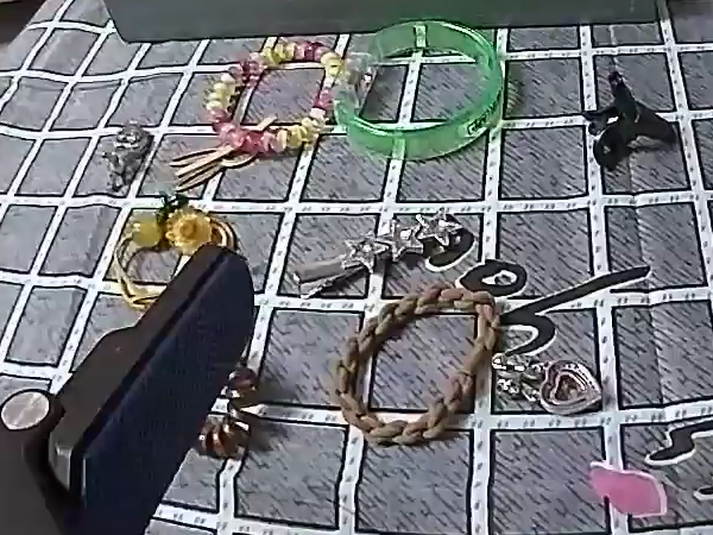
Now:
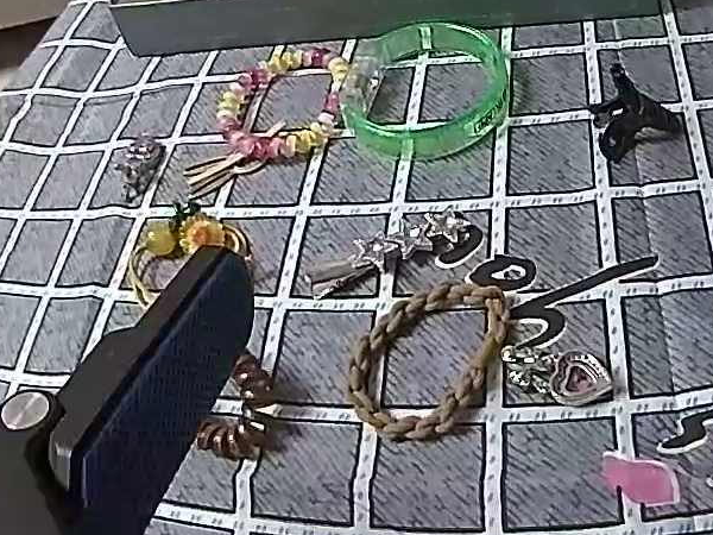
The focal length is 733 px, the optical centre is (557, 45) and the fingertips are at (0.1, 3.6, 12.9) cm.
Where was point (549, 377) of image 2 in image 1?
[538, 385]
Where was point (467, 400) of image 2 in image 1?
[455, 405]
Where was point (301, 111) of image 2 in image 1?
[291, 105]
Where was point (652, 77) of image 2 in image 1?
[648, 85]
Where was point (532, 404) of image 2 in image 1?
[521, 412]
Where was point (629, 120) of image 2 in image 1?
[624, 128]
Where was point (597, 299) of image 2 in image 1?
[587, 307]
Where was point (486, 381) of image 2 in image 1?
[475, 387]
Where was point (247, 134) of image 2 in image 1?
[237, 127]
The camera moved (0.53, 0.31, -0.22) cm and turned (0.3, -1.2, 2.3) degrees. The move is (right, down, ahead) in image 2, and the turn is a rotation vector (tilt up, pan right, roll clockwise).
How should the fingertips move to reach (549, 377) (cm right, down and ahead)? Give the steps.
Match in image 1: (538, 385)
Lens distortion: significant, but it mostly cancels in the depth
Without the rotation = (538, 385) rotated by (-0.3, 1.2, -2.3) degrees = (567, 390)
Disparity in x = 567 - 549 = 18 px
Pixels from centre = 567 - 557 = 10 px
Depth = (focal length · move right - pixels from centre · move ahead) / disparity = (733 · 0.53 - 10 · (-0.22)) / 18 = (388.49 - (-2.2)) / 18 = 390.69 / 18 = 21.7 cm
Right of the camera ≈ -0.3 cm
Down from the camera ≈ 10.6 cm
From the fingertips = (right, down, depth) - fingertips = (-0.3, 10.6, 21.7) - (0.1, 3.6, 12.9) = (-0.4, 7.0, 8.8) cm
Would the fingertips close on that exact spot? no
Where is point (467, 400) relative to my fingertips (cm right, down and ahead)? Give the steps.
Match in image 1: (455, 405)
Lens distortion: significant, but it mostly cancels in the depth
Without the rotation = (455, 405) rotated by (-0.3, 1.2, -2.3) degrees = (485, 412)
Disparity in x = 485 - 467 = 18 px
Pixels from centre = 485 - 557 = -72 px
Depth = (focal length · move right - pixels from centre · move ahead) / disparity = (733 · 0.53 - (-72) · (-0.22)) / 18 = (388.49 - 15.84) / 18 = 372.65 / 18 = 20.7 cm
Right of the camera ≈ -2.8 cm
Down from the camera ≈ 11.0 cm
From the fingertips = (right, down, depth) - fingertips = (-2.8, 11.0, 20.7) - (0.1, 3.6, 12.9) = (-2.9, 7.4, 7.8) cm
Would the fingertips close on that exact spot? no
